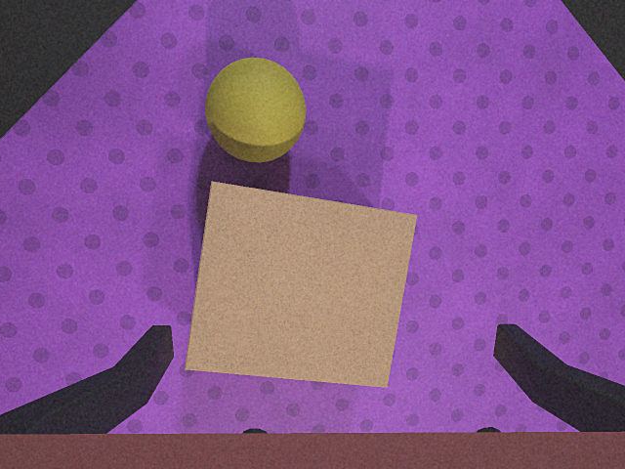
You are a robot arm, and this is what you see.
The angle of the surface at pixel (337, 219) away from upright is 90°.
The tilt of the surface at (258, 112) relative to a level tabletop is 12°.
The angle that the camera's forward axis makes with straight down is 11°.
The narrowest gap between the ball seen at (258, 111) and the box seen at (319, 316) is 0.7 inches.
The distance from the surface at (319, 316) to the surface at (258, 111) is 5.0 inches.
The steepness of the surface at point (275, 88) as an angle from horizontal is 24°.
